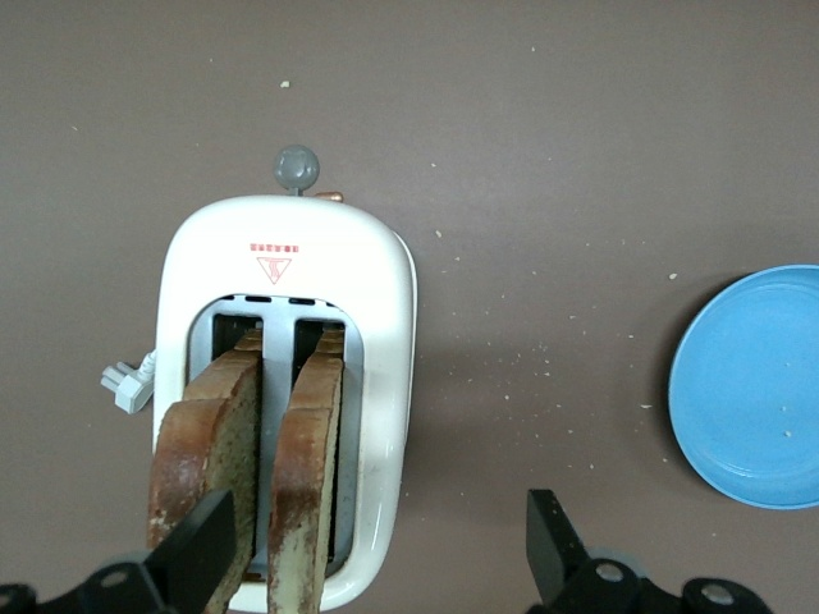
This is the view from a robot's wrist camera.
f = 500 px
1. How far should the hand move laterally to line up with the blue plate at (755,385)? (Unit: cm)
Right by 29.4cm
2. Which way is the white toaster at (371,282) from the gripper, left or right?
Left
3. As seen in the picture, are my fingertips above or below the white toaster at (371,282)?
Below
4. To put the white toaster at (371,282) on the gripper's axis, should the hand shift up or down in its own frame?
Up
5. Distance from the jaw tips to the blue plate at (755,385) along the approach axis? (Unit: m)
0.244m
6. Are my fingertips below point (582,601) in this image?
No
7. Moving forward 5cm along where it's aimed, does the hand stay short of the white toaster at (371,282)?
Yes
